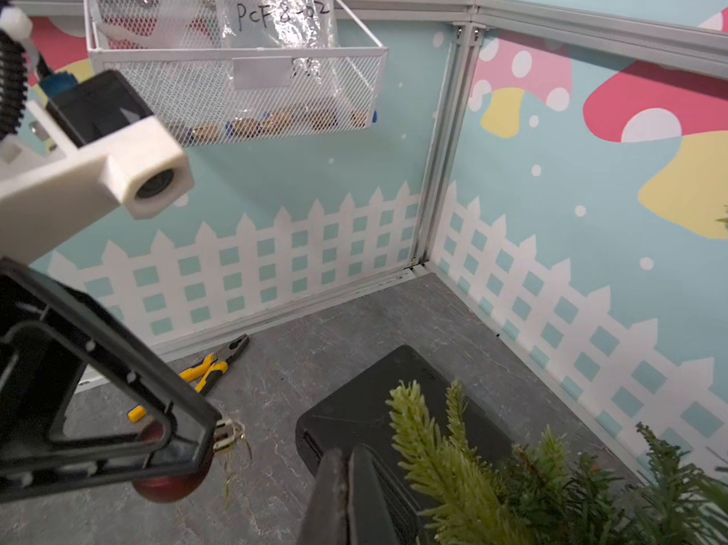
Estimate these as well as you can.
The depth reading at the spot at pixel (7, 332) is 0.105 metres.
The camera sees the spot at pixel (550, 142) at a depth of 0.528 metres.
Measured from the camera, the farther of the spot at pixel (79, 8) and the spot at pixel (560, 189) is the spot at pixel (560, 189).
